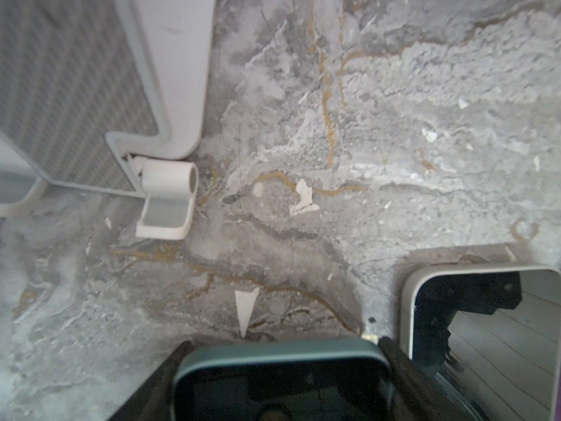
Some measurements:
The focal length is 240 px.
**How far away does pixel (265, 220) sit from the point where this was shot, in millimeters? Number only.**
97

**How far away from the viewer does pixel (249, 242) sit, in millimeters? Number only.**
97

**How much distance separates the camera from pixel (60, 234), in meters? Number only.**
0.091

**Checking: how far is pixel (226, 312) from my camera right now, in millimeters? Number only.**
98

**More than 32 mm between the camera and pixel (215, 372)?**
yes

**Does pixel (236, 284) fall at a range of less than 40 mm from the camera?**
no

